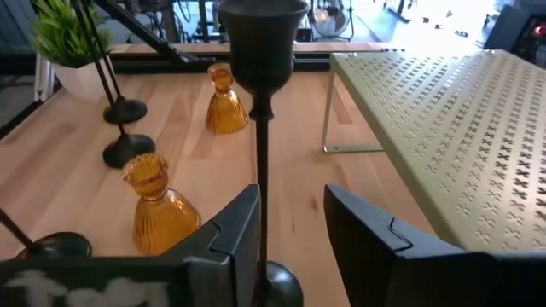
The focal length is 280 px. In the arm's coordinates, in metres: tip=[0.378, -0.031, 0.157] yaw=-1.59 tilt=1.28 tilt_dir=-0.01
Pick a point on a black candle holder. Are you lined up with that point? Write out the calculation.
Black candle holder: pixel (260, 22)
Where the gripper would land, going straight down: below the image
Offset right in the image ≈ -0.012 m
Offset up in the image ≈ 0.012 m
Image right, in the arm's axes = (cos(yaw), sin(yaw)) = (cos(-1.59), sin(-1.59)) = (-0.019, -1.000)
Image up, in the arm's axes = (-sin(yaw), cos(yaw)) = (1.000, -0.019)
Move = offset right * image right + offset up * image up = -0.012 * (-0.019, -1.000) + 0.012 * (1.000, -0.019) = (0.012, 0.012) m
New position = tip + move = (0.378, -0.031) + (0.012, 0.012) = (0.390, -0.019) m
Distance to move = sqrt(0.012^2 + 0.012^2) = 0.017 m
Lined up (within 0.02 m)? 0.017 < 0.02, so yes
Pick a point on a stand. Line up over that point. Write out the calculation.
Stand: pixel (63, 244)
Where the gripper would land, going straight down: below the image
Offset right in the image ≈ -0.213 m
Offset up in the image ≈ 0.078 m
Image right, in the arm's axes = (cos(yaw), sin(yaw)) = (cos(-1.59), sin(-1.59)) = (-0.019, -1.000)
Image up, in the arm's axes = (-sin(yaw), cos(yaw)) = (1.000, -0.019)
Move = offset right * image right + offset up * image up = -0.213 * (-0.019, -1.000) + 0.078 * (1.000, -0.019) = (0.082, 0.212) m
New position = tip + move = (0.378, -0.031) + (0.082, 0.212) = (0.460, 0.181) m
Distance to move = sqrt(0.082^2 + 0.212^2) = 0.227 m
Lined up before moving (within 0.02 m)? 0.227 >= 0.02, so no
